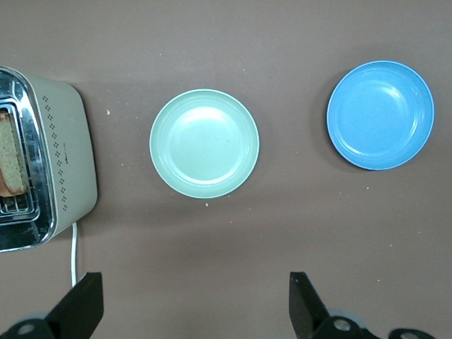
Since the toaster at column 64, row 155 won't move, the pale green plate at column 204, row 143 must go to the left in the image to meet it.
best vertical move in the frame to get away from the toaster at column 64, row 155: down
